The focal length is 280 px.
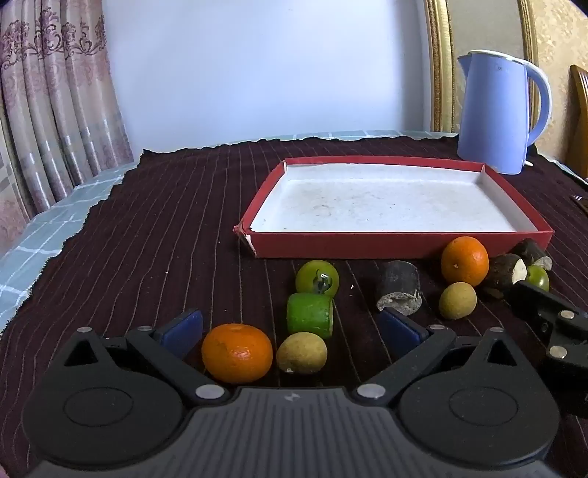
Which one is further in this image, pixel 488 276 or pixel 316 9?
pixel 316 9

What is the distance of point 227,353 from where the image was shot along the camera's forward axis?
14.3 cm

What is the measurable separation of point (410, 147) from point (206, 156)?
450 mm

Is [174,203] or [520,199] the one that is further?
[174,203]

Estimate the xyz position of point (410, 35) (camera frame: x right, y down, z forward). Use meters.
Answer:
(0.383, -0.672, 0.632)

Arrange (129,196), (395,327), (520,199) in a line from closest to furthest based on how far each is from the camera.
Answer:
1. (395,327)
2. (520,199)
3. (129,196)

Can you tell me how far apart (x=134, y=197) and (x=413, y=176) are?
18.85 inches

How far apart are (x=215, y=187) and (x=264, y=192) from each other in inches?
5.69

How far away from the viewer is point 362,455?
0.04 meters

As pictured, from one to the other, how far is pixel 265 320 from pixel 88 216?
42.4 cm

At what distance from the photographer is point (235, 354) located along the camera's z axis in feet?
0.47

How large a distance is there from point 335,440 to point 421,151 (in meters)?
0.56

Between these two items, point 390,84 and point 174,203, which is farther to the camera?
point 390,84

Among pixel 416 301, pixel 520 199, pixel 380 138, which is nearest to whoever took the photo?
pixel 416 301

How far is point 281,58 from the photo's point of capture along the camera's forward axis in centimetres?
76.7

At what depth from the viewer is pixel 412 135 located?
610 mm

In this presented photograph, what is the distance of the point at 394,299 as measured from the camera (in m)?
0.18

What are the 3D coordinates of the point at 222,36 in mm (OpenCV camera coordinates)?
(-241, -726, 738)

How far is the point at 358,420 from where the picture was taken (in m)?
0.05

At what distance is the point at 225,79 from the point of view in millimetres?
836

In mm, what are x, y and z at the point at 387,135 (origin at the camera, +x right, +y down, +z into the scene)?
(239, -270, 614)

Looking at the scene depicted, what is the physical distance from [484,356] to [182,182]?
51.1 centimetres

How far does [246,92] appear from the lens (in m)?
0.86
